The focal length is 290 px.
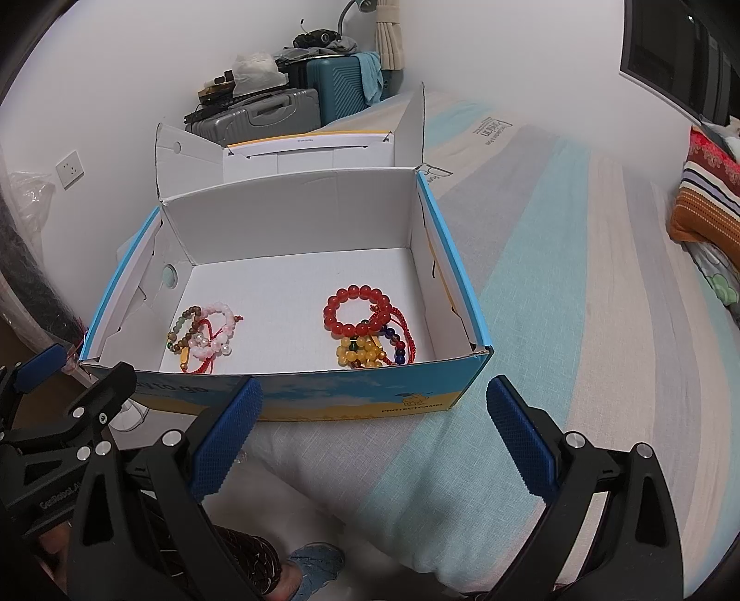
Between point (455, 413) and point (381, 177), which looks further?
point (381, 177)

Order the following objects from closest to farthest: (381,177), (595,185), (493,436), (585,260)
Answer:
(493,436)
(381,177)
(585,260)
(595,185)

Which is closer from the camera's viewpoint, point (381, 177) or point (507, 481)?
point (507, 481)

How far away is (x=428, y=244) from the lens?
27.6 cm

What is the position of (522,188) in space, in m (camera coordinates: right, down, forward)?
(0.329, -0.256, 0.553)

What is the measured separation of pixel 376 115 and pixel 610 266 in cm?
81.7

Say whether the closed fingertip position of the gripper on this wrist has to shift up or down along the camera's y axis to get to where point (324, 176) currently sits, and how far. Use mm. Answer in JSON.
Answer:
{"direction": "up", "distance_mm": 176}

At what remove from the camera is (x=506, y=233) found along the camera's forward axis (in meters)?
0.424

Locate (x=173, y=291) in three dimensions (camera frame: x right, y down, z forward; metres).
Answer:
(-0.273, -0.014, 0.311)

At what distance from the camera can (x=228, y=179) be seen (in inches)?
18.56

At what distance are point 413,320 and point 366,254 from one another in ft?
0.380

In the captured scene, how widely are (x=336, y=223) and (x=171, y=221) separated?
22.9 centimetres

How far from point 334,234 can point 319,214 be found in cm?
3.5

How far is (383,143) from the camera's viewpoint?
1.587ft

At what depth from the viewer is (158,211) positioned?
269 millimetres

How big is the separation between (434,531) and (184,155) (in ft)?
1.818

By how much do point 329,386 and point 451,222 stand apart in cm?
35.2

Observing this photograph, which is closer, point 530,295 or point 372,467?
point 372,467

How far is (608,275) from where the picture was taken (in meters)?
0.372

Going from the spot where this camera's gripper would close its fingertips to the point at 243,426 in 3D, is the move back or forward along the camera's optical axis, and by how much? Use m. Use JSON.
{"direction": "back", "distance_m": 0.039}

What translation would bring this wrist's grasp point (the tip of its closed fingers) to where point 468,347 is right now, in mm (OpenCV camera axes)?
(61, -5, 58)

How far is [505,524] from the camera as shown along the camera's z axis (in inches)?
6.70

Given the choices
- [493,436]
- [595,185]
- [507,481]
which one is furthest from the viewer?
[595,185]

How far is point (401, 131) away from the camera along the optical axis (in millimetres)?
416

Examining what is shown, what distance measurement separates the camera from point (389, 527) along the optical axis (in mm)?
185

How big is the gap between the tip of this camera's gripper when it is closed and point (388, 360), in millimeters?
147

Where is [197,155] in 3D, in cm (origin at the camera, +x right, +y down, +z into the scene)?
(-29.9, -24.3, 35.7)
